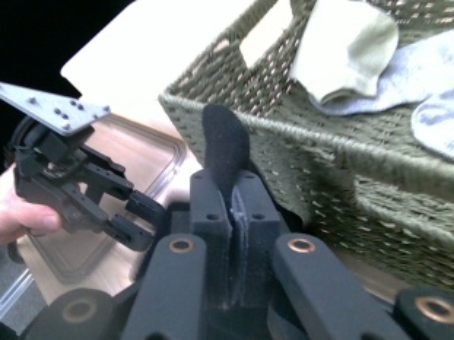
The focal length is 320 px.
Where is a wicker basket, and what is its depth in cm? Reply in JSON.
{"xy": [320, 149], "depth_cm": 15.1}
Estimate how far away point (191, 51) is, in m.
0.472
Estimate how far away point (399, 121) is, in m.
0.262
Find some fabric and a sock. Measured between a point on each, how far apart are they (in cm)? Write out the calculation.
Fabric: at (349, 40), depth ≈ 27.1 cm
Sock: at (453, 59), depth ≈ 26.6 cm
Difference across the image ≈ 8.7 cm
Depth difference = 27.1 - 26.6 = 0.5 cm
Total distance = √(difference across the image² + depth difference²) = √(8.7² + 0.5²) = 8.7 cm
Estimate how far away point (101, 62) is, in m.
0.540
